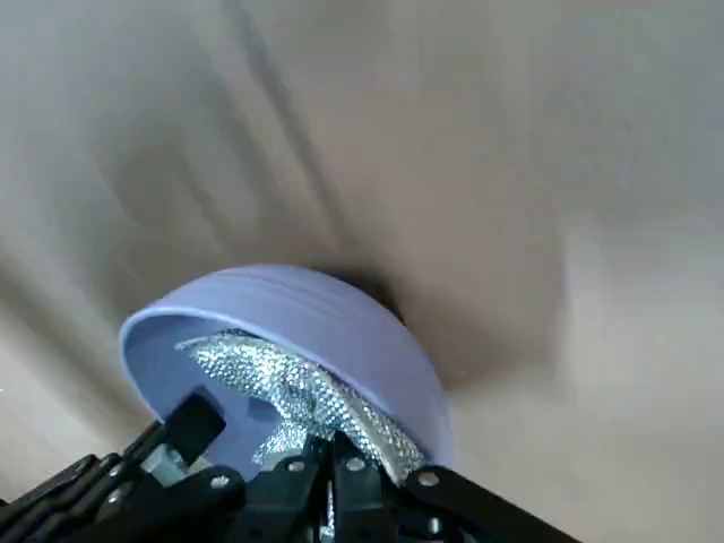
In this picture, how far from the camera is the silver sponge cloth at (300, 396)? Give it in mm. 132 millimeters or so.
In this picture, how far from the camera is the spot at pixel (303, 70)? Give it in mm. 135 millimeters or so.
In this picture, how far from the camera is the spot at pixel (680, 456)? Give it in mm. 179 millimeters or so.
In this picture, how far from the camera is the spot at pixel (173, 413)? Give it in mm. 195 millimeters or so.
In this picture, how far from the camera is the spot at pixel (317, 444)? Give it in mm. 124 millimeters or so.
